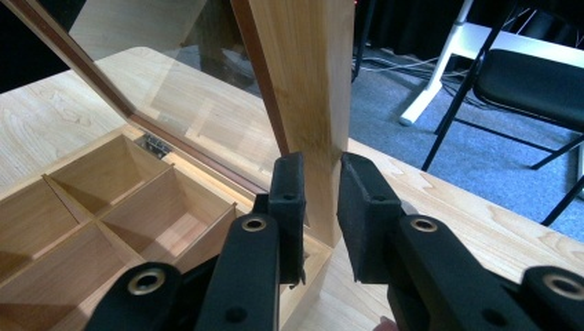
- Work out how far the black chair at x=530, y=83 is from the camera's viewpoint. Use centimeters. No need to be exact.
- Roughly 90 cm from the viewpoint.
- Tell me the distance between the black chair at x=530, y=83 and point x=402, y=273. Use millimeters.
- Around 1119 mm, point to point.
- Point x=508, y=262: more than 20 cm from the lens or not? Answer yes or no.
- Yes.
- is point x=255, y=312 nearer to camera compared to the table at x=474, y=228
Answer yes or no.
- Yes.
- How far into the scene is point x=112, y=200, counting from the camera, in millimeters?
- Roughly 299 mm.
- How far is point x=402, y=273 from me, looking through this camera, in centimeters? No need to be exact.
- It's about 7 cm away.
